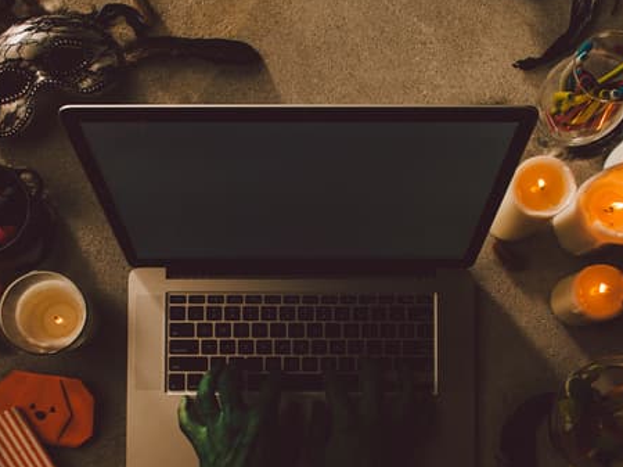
depth to the masquerade mask at <40, 68> - 88 cm
the laptop camera range - 83 cm
camera depth of the laptop keyboard - 85 cm
point <439, 133> depth estimate - 66 cm
camera depth of point <186, 463> - 88 cm
true distance the laptop at <298, 255> to the masquerade mask at <40, 68> - 34 cm
point <485, 286> distance from lens - 91 cm
